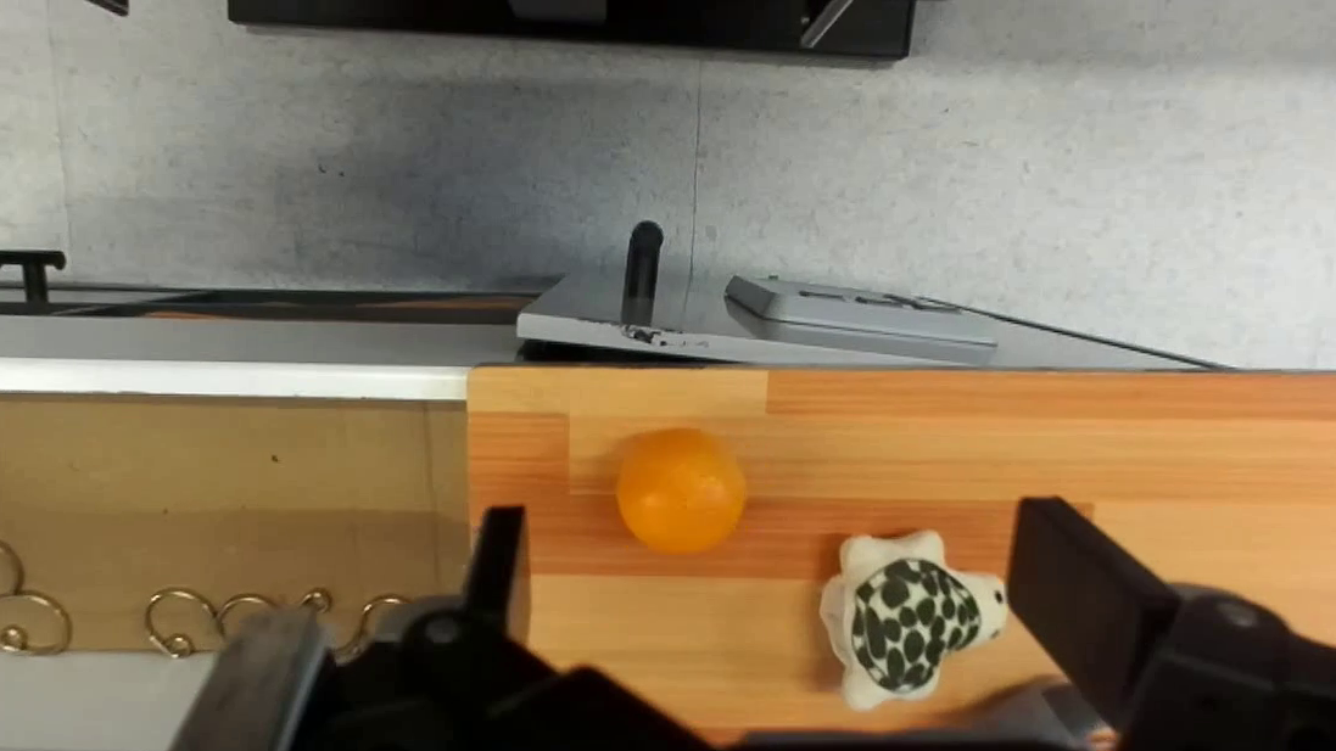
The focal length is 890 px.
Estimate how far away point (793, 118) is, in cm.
81.9
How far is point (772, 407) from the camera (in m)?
0.31
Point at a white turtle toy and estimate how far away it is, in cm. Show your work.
Position in the image: (907, 620)
Edge pixels: (897, 537), (933, 692)
Apparent size = √((933 - 897)² + (692 - 537)²) = 159 px
Real size ≈ 5.3 cm
Distance = focal length · real size / apparent size = 890 · 5.3 / 159 = 29.7 cm
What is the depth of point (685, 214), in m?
0.84
